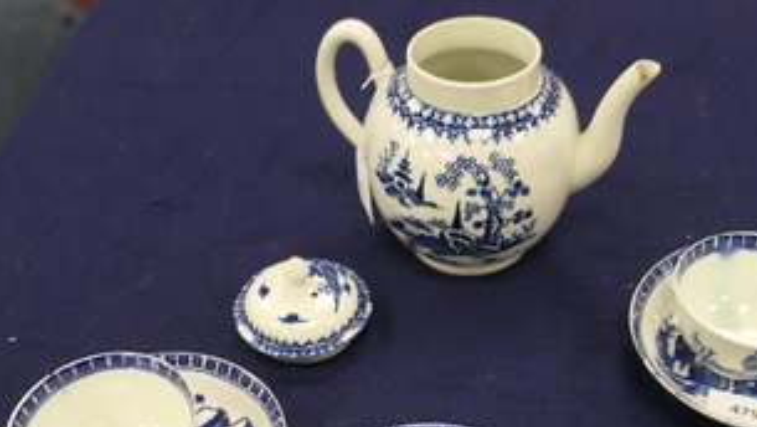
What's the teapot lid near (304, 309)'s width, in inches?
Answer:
2.6
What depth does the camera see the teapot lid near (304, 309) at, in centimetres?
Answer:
64.3
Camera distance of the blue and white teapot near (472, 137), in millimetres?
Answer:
596
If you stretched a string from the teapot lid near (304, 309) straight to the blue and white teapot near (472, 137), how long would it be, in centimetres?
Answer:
11.9
